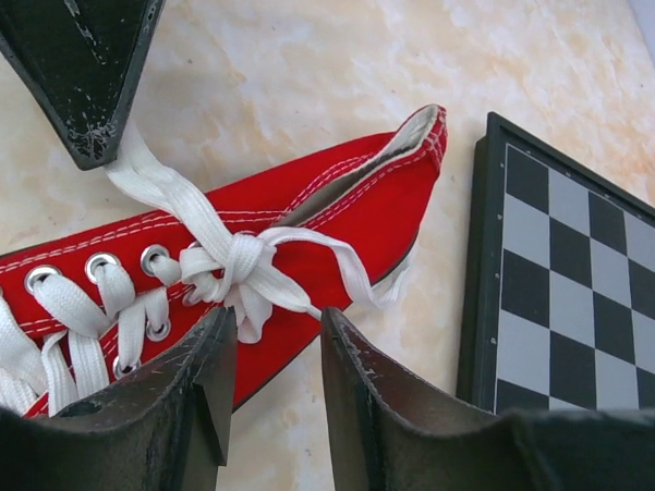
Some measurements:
Quick one, camera's view: which side of the white shoelace seen at (28, 372) is farther from the gripper, right or left?
left
If one sentence says the red canvas shoe seen at (16, 332) is not left of centre and another says the red canvas shoe seen at (16, 332) is not right of centre, which sentence is correct, the second or the first?
the second
In a left-right flipped copy of this image, is the white shoelace seen at (28, 372) to the right or left of the gripper?
right
If this picture were projected onto a translucent screen, which side would the red canvas shoe seen at (16, 332) be on for someone watching from behind it: right or left?
right
